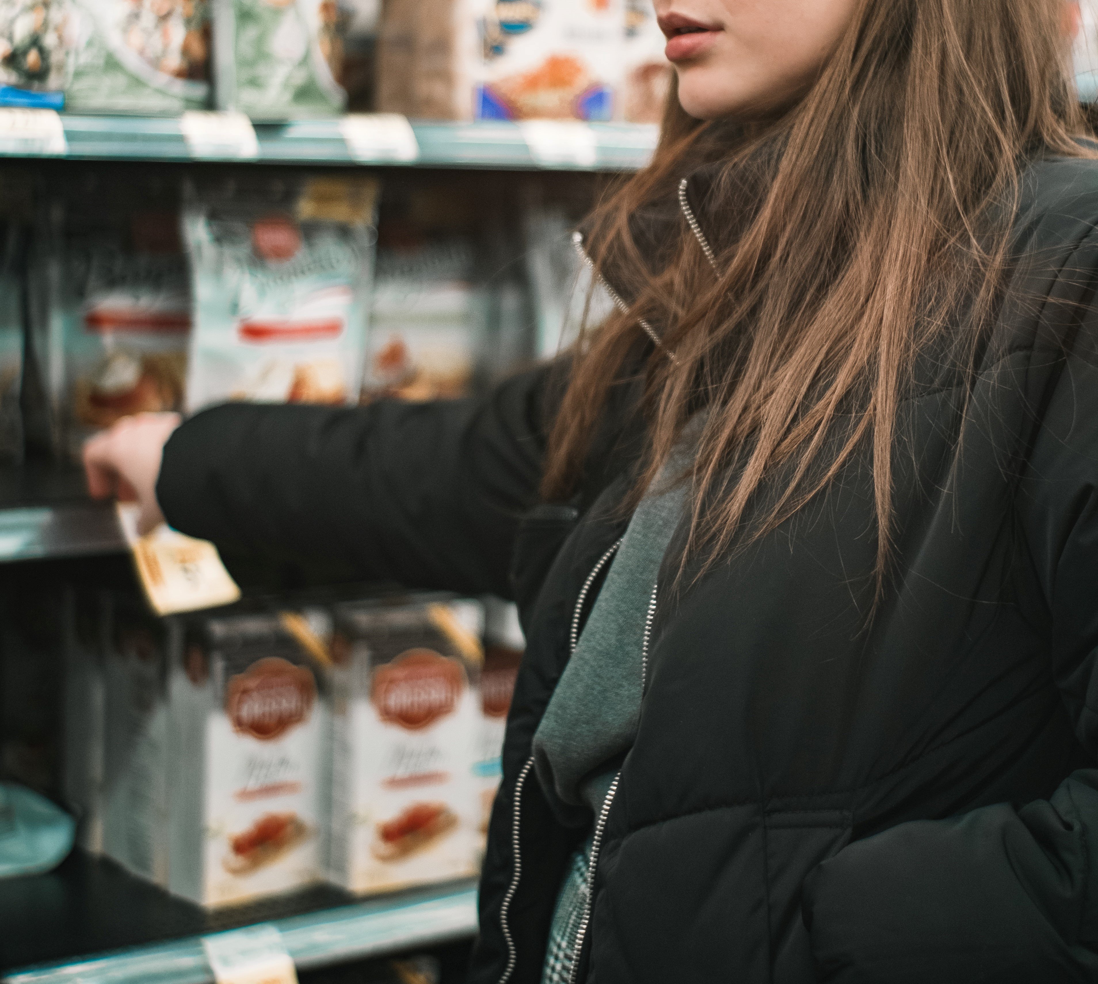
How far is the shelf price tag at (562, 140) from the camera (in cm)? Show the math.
Edges: (524, 139), (596, 140)
True size ≈ 5.4 cm
Size in the image = √((596 - 524)² + (140 - 139)²) = 72 px
Focal length ≈ 2300 px
Depth = focal length · true size / size in the image = 2300 · 5.4 / 72 = 172.5 cm
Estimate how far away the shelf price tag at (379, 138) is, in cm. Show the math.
Edges: (343, 138), (415, 138)
True size ≈ 5.2 cm
Size in the image = 415 - 343 = 72 px
Depth = focal length · true size / size in the image = 2300 · 5.2 / 72 = 166.1 cm
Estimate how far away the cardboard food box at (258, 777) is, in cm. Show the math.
Edges: (247, 613), (247, 901)
True size ≈ 21.9 cm
Size in the image = 901 - 613 = 288 px
Depth = focal length · true size / size in the image = 2300 · 21.9 / 288 = 174.9 cm
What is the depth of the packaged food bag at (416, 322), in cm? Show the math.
Edges: (423, 247), (423, 400)
True size ≈ 12.6 cm
Size in the image = 400 - 247 = 153 px
Depth = focal length · true size / size in the image = 2300 · 12.6 / 153 = 189.4 cm
